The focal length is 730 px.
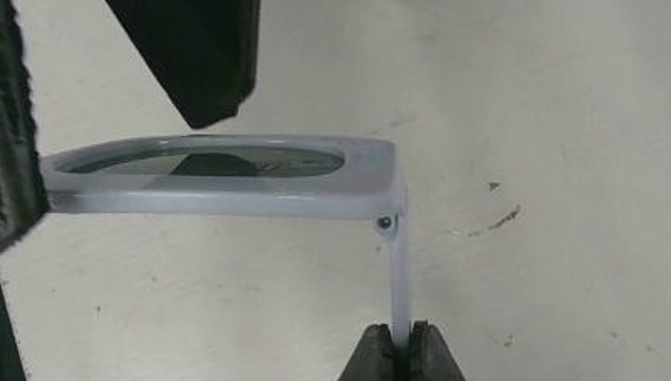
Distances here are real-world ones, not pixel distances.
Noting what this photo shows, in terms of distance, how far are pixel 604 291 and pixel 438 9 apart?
0.15 m

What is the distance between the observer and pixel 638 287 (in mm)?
311

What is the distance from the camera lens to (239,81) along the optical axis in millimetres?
159

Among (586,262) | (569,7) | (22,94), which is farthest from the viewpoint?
(569,7)

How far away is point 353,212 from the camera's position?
0.12m

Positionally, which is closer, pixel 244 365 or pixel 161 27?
pixel 161 27

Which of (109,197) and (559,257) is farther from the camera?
(559,257)

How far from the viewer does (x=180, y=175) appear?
120mm

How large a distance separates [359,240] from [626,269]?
0.12 m

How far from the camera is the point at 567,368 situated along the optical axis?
0.31 metres

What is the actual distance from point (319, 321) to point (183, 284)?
66 mm

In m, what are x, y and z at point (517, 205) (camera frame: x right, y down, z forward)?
(0.084, 0.008, 0.326)

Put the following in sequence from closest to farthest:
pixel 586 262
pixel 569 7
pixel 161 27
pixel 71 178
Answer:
pixel 71 178 → pixel 161 27 → pixel 586 262 → pixel 569 7

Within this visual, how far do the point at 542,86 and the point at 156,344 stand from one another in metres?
0.22

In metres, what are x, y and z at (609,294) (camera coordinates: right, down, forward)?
(0.124, 0.047, 0.312)

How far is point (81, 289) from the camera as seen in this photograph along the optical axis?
0.34m

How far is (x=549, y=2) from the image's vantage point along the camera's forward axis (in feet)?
1.14

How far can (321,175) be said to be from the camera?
122 mm

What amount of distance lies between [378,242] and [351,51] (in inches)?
3.67

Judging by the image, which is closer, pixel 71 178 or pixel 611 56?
pixel 71 178

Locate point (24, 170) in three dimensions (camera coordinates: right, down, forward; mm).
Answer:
(-43, -2, 104)

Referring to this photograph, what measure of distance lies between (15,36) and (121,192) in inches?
1.16

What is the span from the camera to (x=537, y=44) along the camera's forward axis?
1.122 feet
